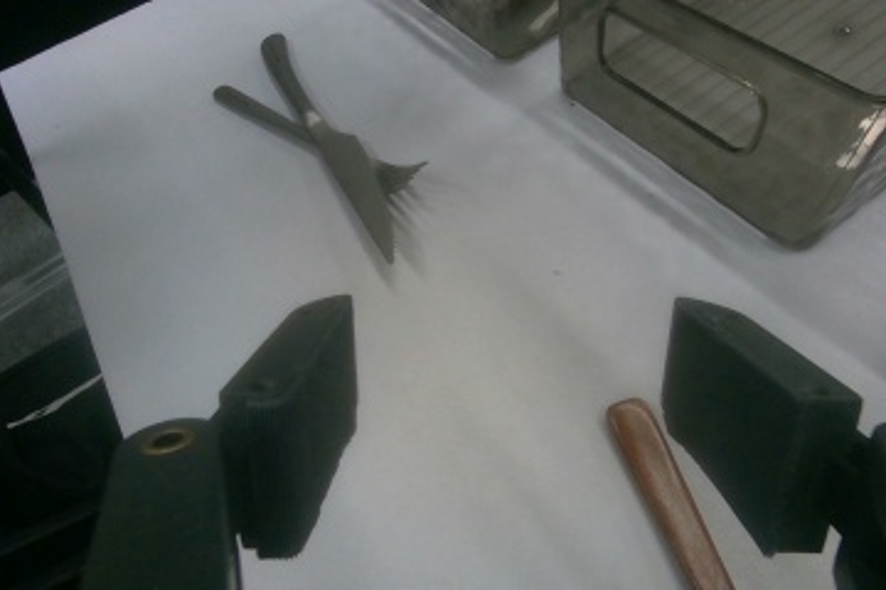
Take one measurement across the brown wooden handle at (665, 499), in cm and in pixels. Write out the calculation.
Physical span ≈ 1.4 cm
Opposite edges: (651, 507), (689, 489)
Apparent span = √((689 − 651)² + (507 − 489)²) = 42 px
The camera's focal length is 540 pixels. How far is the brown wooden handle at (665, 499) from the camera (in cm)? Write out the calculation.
Depth = focal length × physical span ÷ apparent span = 540 × 1.4 ÷ 42 = 18.0 cm
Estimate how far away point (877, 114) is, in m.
0.16
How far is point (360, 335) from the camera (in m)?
0.23
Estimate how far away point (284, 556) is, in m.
0.07
